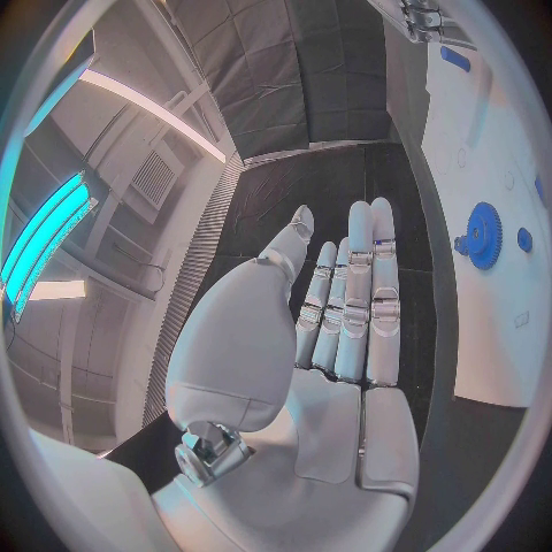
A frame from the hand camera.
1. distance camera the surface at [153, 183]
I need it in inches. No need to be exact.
58 in.
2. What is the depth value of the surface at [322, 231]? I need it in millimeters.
930 mm.
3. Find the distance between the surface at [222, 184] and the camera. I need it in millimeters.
1699 mm.
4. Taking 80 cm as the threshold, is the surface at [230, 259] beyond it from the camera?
Yes.
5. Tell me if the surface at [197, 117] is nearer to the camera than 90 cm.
No.
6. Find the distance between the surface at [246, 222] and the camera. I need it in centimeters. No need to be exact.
126 cm.
